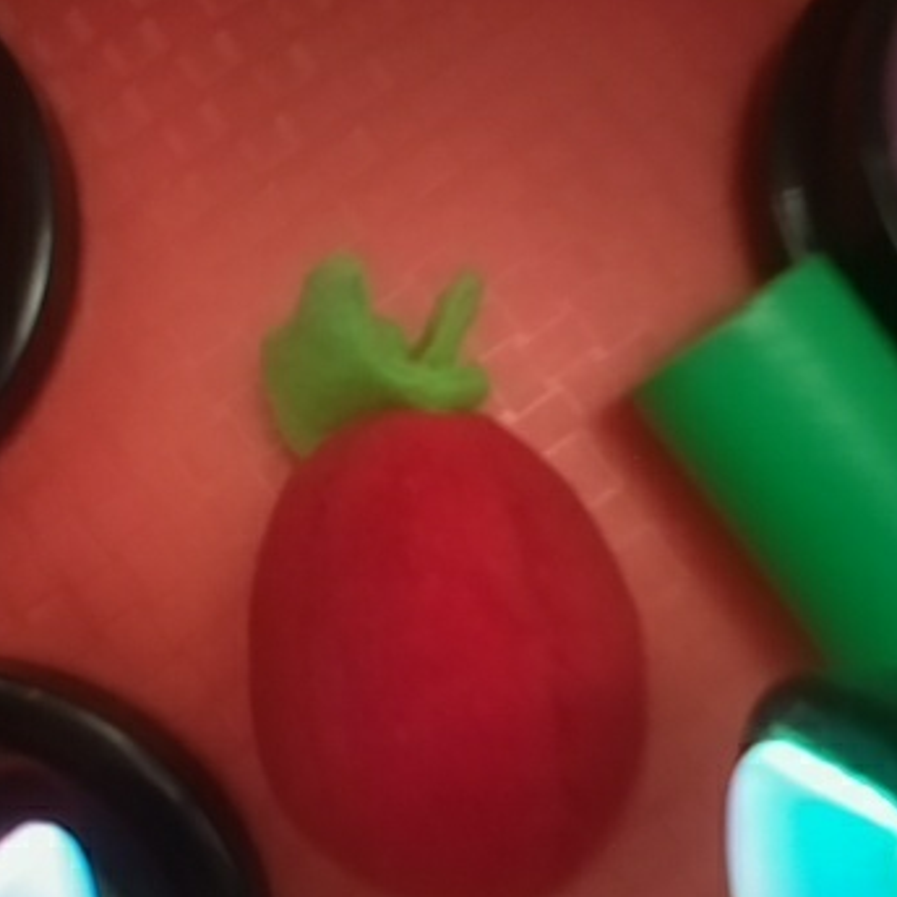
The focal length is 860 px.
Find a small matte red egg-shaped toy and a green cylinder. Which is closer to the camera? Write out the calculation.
Small matte red egg-shaped toy: at (447, 663), depth ≈ 7.7 cm
Green cylinder: at (846, 496), depth ≈ 9.9 cm
Compare the depths: 7.7 < 9.9
Answer: small matte red egg-shaped toy
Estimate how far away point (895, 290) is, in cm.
10.5
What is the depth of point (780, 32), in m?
0.13
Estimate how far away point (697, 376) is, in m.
0.10
